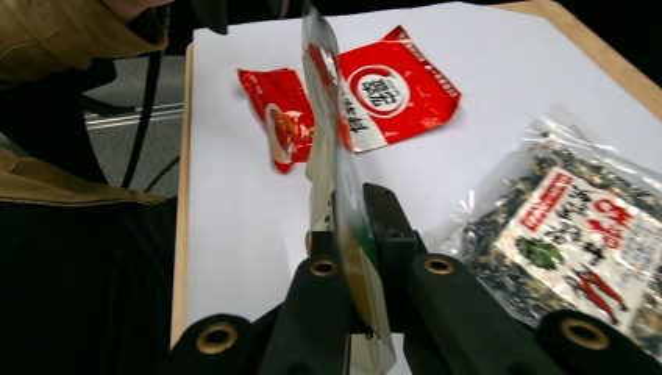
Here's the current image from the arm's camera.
Is the distance from the camera to the spot seen at (383, 88) greater than the distance to the spot at pixel (64, 233)? -> Yes.
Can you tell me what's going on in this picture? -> A black gripper holds a thin, shiny packet edge-on above a white tabletop, with a red packet and a clear bag of dark, flaky contents lying nearby and a person in dark and tan clothing at the left.
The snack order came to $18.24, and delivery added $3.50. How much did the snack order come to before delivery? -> $18.24
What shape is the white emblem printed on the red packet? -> Round, like a circle
From this vantage point, how far off is the spot at pixel (361, 266)? -> 8 centimetres.
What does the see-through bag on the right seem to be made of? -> Clear plastic
In three-dimensional space, how far apart are the spot at pixel (348, 263) and the spot seen at (383, 88)? -> 35 centimetres.
Which has the larger depth value, the spot at pixel (387, 72) or the spot at pixel (348, 263)? -> The spot at pixel (387, 72).
